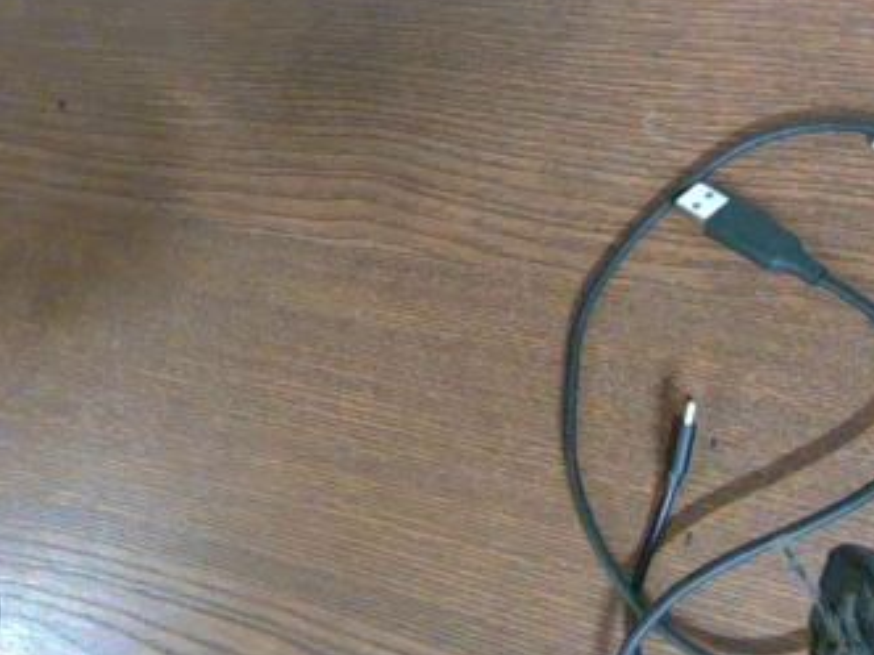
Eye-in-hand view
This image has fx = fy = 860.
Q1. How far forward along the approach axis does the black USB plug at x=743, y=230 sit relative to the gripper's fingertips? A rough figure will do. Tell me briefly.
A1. Approximately 18 centimetres.

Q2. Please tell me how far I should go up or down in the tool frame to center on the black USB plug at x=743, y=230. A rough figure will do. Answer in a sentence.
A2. It's 3 centimetres down.

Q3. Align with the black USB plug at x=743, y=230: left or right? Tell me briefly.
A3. right

